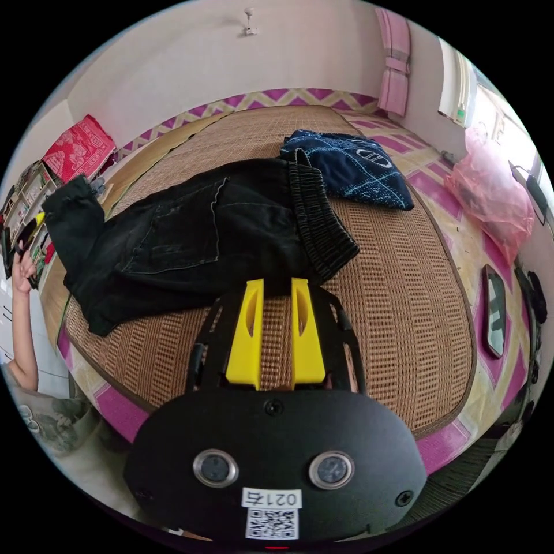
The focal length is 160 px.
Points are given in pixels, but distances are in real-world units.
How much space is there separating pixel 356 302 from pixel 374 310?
1.49 inches

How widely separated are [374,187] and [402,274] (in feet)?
0.763

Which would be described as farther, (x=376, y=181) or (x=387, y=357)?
(x=376, y=181)

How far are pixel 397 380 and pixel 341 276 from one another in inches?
8.28

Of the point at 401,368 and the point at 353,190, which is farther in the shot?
the point at 353,190

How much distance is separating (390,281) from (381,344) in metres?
0.124

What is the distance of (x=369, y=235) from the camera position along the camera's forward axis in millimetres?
325

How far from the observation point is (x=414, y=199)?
14.63 inches

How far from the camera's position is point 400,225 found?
0.330 m

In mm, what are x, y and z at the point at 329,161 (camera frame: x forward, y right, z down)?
(368, 142, -328)

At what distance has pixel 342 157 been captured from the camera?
0.366 m

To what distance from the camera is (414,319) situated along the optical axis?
0.235 meters

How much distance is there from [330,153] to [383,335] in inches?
18.77

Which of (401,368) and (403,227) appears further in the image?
(403,227)

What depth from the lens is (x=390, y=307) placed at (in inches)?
9.93

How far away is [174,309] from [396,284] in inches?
17.08

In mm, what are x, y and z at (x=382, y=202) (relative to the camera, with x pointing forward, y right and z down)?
(328, 258, -191)

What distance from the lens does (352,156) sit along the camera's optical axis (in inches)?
14.63

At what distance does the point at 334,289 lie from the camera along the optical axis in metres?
0.278

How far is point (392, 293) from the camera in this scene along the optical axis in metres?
0.263

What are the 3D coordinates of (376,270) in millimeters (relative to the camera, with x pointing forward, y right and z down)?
(287, 192, -19)
